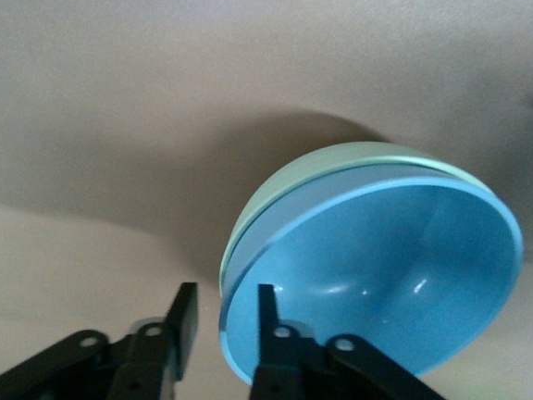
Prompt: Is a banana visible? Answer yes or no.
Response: No

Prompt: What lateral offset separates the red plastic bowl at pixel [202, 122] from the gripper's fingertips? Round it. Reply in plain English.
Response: I'd need a view that shows the red plastic bowl, and this one doesn't.

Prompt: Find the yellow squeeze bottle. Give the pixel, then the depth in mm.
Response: I'd need a view that shows the yellow squeeze bottle, and this one doesn't.

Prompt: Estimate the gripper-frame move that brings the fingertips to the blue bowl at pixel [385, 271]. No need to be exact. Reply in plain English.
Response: It needs 90 millimetres right, 5 millimetres up and 47 millimetres forward.

